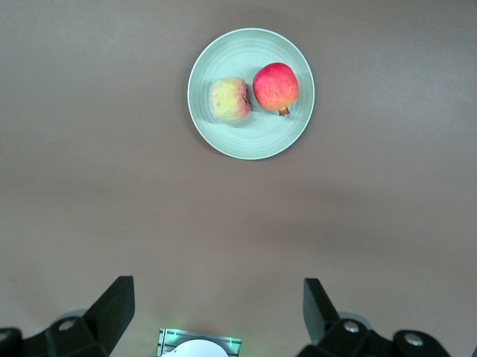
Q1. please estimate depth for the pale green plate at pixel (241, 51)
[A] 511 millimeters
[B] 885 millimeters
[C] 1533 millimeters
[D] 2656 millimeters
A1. A

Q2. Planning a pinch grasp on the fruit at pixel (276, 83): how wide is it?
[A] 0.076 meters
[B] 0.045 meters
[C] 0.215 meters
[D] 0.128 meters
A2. A

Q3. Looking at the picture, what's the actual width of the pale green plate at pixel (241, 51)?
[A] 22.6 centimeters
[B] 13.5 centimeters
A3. A

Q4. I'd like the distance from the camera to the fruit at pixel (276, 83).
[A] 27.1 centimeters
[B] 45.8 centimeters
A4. B

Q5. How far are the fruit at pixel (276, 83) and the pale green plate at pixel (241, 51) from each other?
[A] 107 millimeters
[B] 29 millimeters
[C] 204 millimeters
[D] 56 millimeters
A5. A

